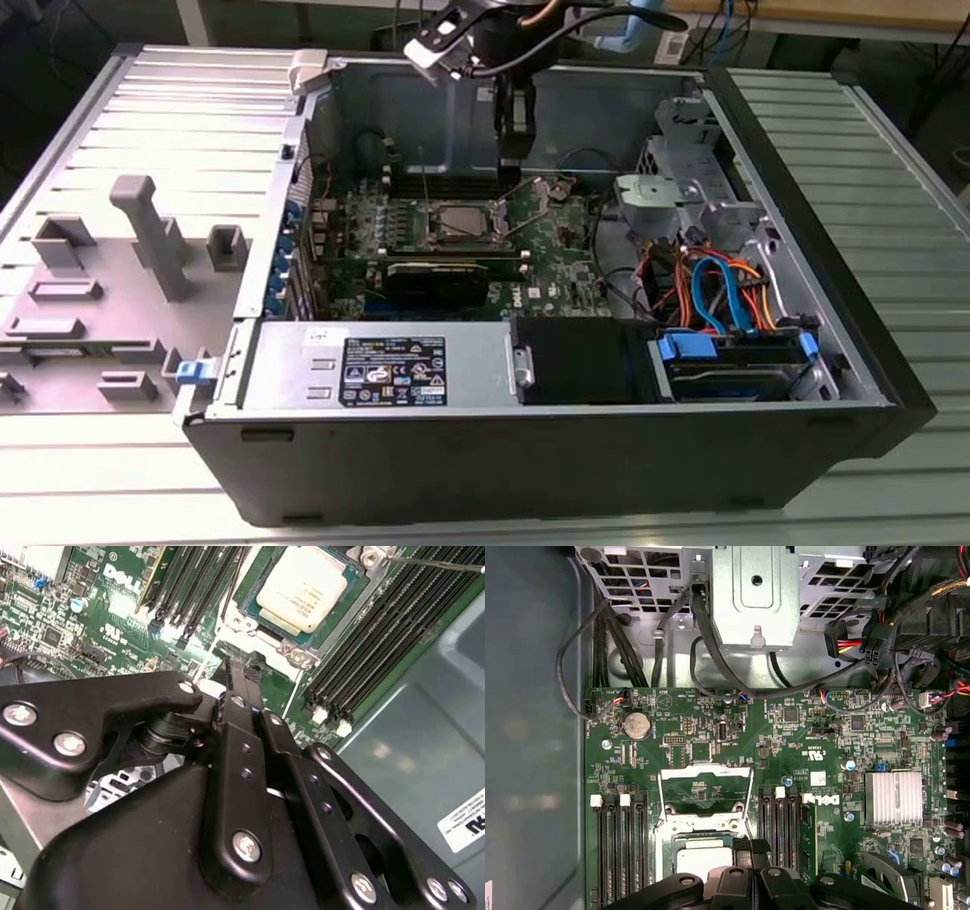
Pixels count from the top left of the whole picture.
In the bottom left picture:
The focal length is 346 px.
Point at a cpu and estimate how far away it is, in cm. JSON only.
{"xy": [307, 586], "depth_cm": 20.2}
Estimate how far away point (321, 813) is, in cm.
8.3
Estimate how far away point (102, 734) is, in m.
0.077
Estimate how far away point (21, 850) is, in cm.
6.3
